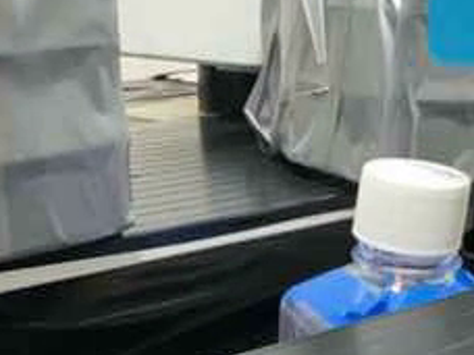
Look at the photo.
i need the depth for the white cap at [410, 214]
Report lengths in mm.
Estimated at 312 mm.
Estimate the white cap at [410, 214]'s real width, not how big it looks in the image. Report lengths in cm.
My estimate is 3.9 cm.
